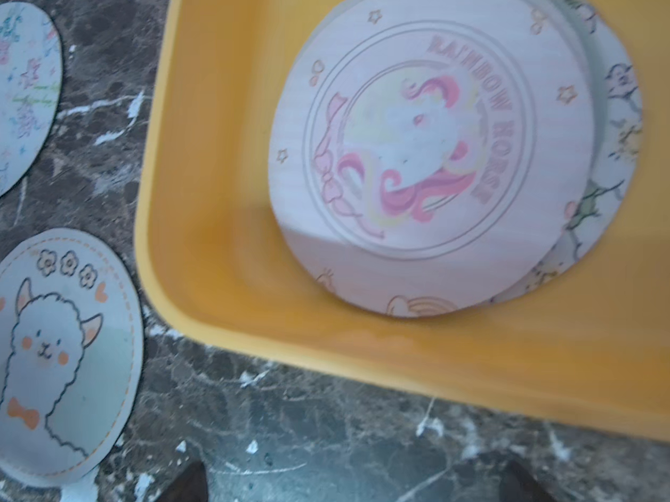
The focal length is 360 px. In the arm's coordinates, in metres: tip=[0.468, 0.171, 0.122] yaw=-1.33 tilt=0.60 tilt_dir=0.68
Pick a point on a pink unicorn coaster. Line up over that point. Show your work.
Pink unicorn coaster: at (429, 141)
Where the gripper would land: (392, 395)
Error right in the picture ≈ 0.010 m
Error up in the picture ≈ 0.108 m
Picture right, in the arm's axes = (cos(yaw), sin(yaw)) = (cos(-1.33), sin(-1.33)) = (0.238, -0.971)
Picture up, in the arm's axes = (-sin(yaw), cos(yaw)) = (0.971, 0.238)
Move = error right × picture right + error up × picture up = 0.010 × (0.238, -0.971) + 0.108 × (0.971, 0.238) = (0.107, 0.016) m
Goal = tip + move = (0.468, 0.171) + (0.107, 0.016) = (0.575, 0.187) m
Distance to move = √(0.107² + 0.016²) = 0.108 m
Lined up before moving (within 0.02 m)? 0.108 ≥ 0.02, so no
